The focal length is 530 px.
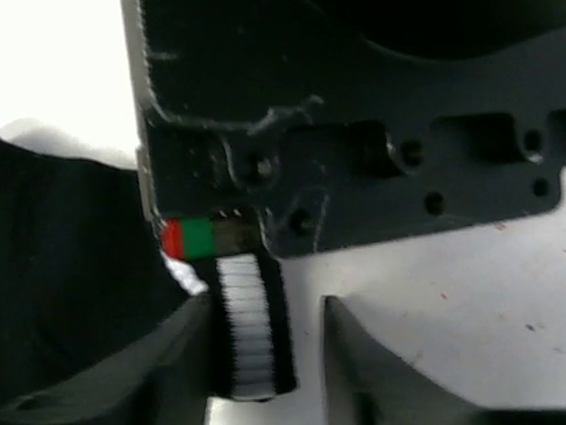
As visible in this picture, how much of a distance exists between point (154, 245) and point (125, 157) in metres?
0.04

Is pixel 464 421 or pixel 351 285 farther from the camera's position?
pixel 351 285

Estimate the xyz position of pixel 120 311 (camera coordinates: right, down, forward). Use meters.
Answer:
(-0.051, 0.031, 0.165)

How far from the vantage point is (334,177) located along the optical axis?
66 millimetres

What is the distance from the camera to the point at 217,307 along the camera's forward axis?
0.15 metres

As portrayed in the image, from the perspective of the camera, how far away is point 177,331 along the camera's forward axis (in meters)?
0.11

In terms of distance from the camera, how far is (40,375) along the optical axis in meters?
0.16

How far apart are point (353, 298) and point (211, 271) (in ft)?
0.15

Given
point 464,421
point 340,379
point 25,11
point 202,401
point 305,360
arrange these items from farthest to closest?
point 25,11
point 305,360
point 202,401
point 340,379
point 464,421

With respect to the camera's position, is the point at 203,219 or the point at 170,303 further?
the point at 170,303

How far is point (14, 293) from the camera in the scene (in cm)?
16.4

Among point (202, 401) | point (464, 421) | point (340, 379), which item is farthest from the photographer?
point (202, 401)

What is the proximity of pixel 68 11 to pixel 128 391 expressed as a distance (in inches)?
6.34

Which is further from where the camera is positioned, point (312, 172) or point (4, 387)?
point (4, 387)

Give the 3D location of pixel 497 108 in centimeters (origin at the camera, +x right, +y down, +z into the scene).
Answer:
(2.8, -1.4, 7.0)

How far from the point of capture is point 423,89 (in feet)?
0.22

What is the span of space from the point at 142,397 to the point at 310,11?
0.186ft

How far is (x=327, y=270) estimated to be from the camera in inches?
6.60

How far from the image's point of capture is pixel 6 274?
0.16 metres

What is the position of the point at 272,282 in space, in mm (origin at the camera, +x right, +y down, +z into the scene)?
(-3, 20, 150)

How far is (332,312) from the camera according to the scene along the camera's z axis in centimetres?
12.2

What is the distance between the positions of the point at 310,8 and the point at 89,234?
127 mm

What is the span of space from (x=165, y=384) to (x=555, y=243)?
13.0cm
